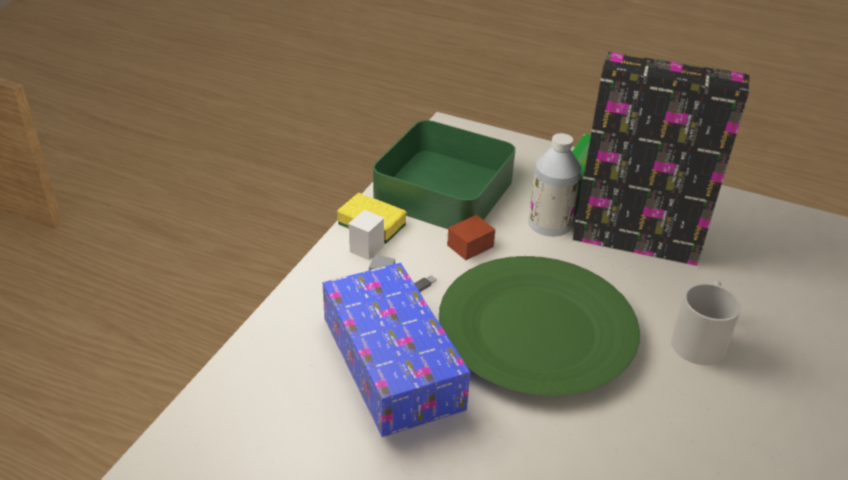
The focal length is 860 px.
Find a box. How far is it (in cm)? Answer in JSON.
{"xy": [658, 155], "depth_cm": 118.4}
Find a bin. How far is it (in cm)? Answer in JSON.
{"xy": [444, 171], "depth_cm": 144.6}
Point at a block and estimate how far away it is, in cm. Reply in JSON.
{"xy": [366, 235], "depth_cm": 123.4}
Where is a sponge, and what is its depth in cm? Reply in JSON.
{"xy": [374, 207], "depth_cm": 131.7}
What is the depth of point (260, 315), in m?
1.16
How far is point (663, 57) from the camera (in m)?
3.49
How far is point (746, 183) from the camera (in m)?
2.79
